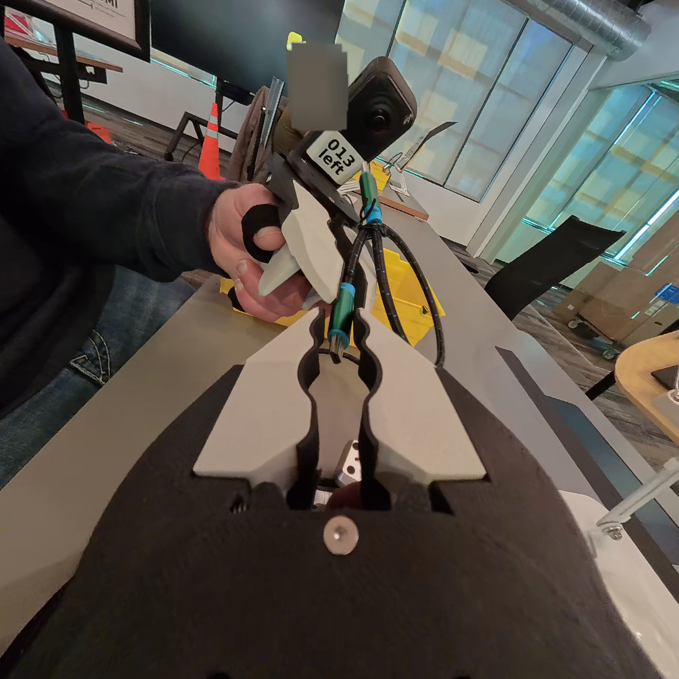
* **depth of point <533, 5> (metres):** 3.3
* **point <472, 171> vs point <144, 414> depth delta (metres):** 4.3
* **excess range of point <661, 451> relative to point <565, 575> (metres):** 1.9
* **estimated depth of point <423, 95> (metres):** 4.0
* **lens-to-point <624, 270> distance (metres):** 3.1
